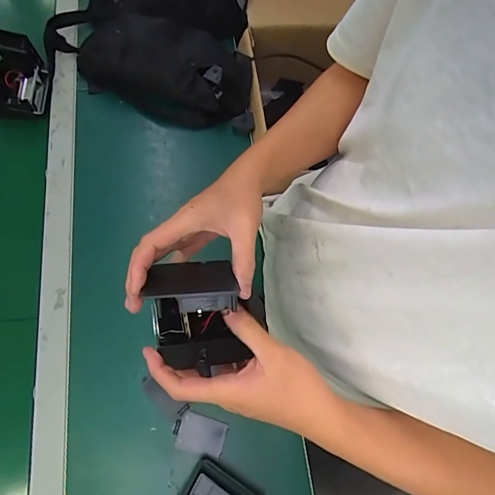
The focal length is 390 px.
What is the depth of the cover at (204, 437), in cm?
49.5
